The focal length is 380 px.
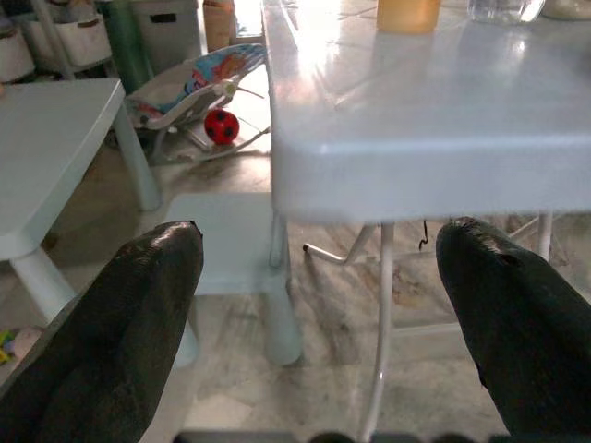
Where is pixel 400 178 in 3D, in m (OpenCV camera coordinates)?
(0.042, -0.017, 0.156)

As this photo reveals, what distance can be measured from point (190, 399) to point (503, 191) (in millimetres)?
809

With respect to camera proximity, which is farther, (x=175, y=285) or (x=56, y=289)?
(x=56, y=289)

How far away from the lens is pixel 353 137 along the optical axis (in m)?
0.156

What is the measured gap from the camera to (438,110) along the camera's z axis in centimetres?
18.2

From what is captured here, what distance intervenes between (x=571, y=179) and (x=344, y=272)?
891 mm

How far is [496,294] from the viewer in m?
0.074

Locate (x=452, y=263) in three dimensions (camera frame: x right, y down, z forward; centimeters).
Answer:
(3.9, 1.1, 9.4)

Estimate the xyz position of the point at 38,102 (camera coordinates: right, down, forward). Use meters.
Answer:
(-0.646, -0.290, 0.913)

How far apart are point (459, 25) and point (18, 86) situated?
44.81 inches

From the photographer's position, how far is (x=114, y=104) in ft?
3.160

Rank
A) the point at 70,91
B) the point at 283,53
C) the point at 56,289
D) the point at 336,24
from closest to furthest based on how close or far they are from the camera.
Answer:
the point at 283,53
the point at 336,24
the point at 56,289
the point at 70,91

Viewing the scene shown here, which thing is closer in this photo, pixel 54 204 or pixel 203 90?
pixel 54 204

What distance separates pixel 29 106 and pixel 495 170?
1079 mm

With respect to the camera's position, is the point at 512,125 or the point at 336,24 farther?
the point at 336,24

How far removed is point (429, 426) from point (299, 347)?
0.307 m

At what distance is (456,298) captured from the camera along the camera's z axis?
0.296ft

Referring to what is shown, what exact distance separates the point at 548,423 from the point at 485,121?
0.466 feet

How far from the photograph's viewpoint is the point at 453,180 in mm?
158

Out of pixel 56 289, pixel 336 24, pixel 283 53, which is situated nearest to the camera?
pixel 283 53

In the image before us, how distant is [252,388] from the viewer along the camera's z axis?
0.807m

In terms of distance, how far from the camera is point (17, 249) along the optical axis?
1.745ft

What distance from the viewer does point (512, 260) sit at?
0.074m
